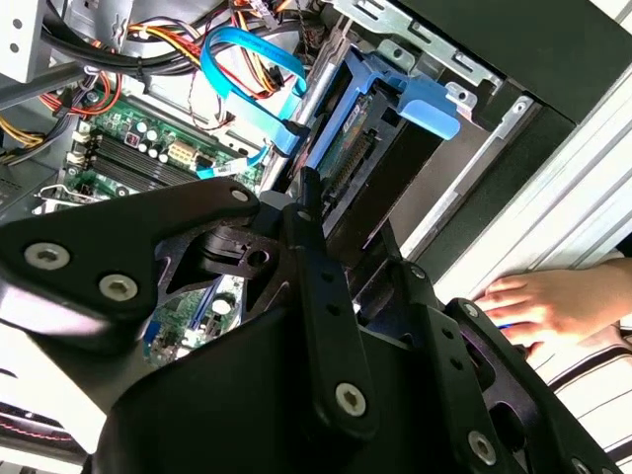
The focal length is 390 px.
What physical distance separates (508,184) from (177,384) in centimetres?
17.3

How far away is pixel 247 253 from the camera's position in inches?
4.42

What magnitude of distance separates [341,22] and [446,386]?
0.230 meters

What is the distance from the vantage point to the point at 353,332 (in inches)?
3.15

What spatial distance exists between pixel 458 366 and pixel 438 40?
0.420ft

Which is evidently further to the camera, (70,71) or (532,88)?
(70,71)

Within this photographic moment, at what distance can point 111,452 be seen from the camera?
5.1 cm

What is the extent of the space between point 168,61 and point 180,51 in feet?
0.091

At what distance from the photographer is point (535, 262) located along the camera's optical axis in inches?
16.81

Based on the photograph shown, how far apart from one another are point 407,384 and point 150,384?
2.02 inches

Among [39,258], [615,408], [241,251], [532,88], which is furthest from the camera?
[615,408]

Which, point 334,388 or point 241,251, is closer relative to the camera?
point 334,388

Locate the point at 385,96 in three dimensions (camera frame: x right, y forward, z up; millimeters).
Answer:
(23, 128, 46)

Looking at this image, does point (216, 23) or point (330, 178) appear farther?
point (216, 23)

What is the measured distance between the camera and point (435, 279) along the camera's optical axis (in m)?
0.211

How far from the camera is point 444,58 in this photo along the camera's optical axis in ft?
0.522

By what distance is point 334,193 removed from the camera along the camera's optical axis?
13.8 centimetres

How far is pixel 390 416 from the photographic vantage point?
0.240 ft

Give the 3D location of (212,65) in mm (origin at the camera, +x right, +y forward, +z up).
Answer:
(-41, 156, 68)

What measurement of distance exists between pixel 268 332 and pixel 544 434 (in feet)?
0.217

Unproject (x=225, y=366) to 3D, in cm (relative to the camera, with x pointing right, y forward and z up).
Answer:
(-1.6, 6.8, -2.3)

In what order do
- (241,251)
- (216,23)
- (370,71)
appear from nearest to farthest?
1. (241,251)
2. (370,71)
3. (216,23)

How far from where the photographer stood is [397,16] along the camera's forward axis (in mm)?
150
